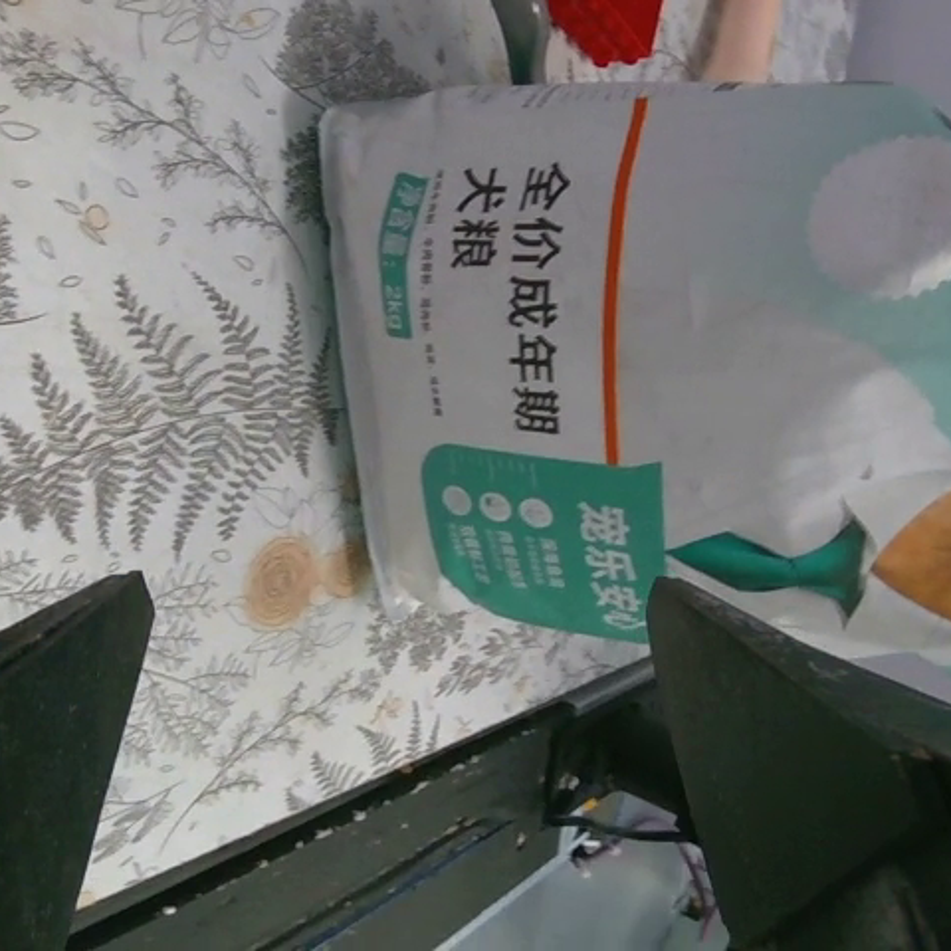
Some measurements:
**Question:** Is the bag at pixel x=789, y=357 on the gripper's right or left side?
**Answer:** right

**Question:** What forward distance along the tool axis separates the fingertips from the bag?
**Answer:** 9.5 centimetres

